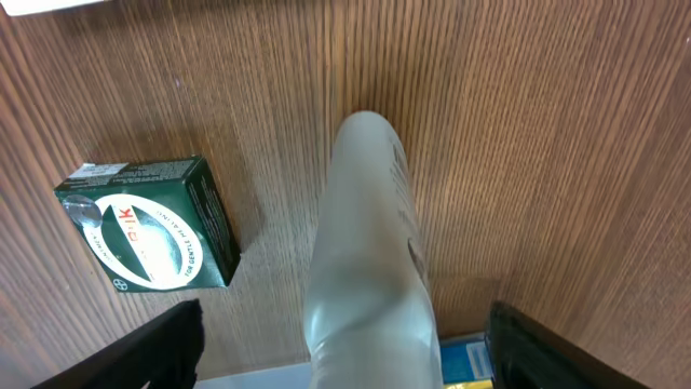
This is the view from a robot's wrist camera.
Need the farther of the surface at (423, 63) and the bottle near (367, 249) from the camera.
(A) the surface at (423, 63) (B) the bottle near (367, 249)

A

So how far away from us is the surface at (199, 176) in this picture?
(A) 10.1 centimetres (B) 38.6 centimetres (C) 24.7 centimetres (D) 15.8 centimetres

D

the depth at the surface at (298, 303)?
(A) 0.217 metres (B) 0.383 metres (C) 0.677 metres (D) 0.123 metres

A

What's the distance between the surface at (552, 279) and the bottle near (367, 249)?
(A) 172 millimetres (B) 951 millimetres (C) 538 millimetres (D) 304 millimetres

A

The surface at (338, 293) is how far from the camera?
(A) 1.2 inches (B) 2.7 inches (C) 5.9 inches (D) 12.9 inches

B

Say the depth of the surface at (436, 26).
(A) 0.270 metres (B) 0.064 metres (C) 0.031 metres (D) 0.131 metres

D

